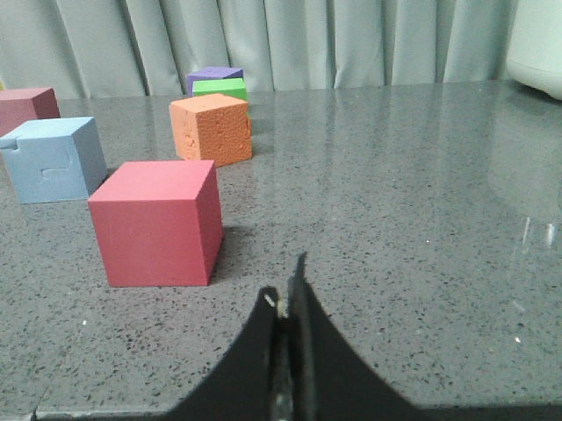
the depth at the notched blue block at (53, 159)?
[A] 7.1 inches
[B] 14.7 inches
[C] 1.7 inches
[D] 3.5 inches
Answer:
[B] 14.7 inches
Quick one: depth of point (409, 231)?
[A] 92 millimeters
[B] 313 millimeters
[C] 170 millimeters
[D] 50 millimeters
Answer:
[B] 313 millimeters
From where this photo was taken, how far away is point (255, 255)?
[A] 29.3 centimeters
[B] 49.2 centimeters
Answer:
[A] 29.3 centimeters
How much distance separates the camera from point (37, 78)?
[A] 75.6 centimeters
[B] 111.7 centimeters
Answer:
[A] 75.6 centimeters
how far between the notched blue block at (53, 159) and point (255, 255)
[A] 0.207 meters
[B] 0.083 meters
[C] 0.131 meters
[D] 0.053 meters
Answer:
[A] 0.207 meters
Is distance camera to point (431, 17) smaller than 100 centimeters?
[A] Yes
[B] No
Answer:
[A] Yes
